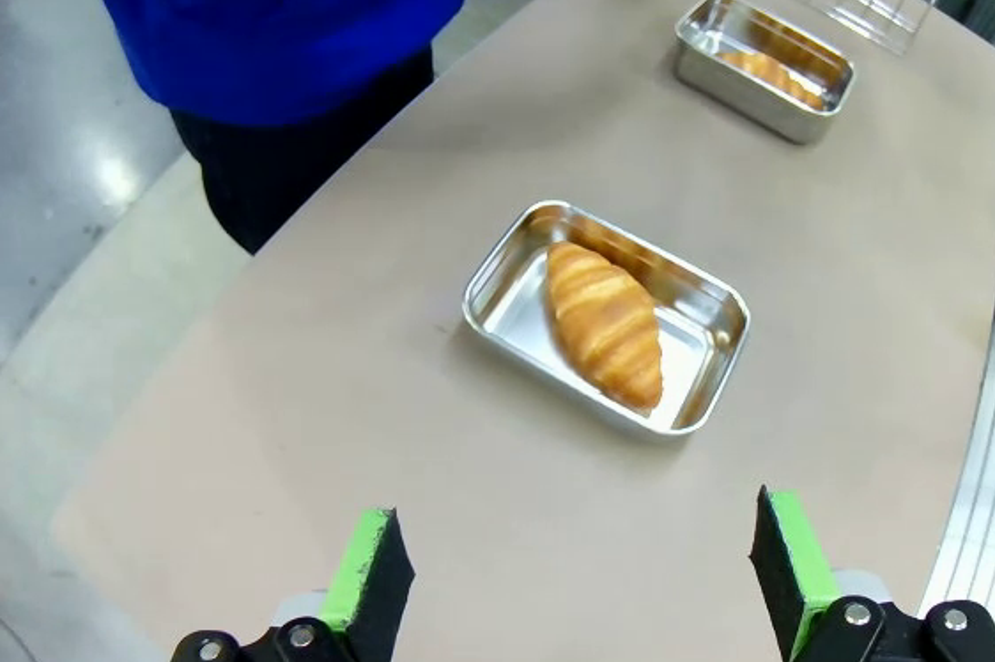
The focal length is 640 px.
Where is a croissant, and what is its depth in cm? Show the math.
Pixel: (604, 319)
Endpoints: (556, 335), (654, 316)
Apparent span = sqrt((654 - 556)^2 + (335 - 316)^2) = 100 px
Real span: about 7.1 cm
Depth = focal length * real span / apparent span = 640 * 7.1 / 100 = 45.4 cm
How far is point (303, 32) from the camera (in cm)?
45.1
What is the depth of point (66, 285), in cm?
140.6
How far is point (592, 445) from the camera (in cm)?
45.0
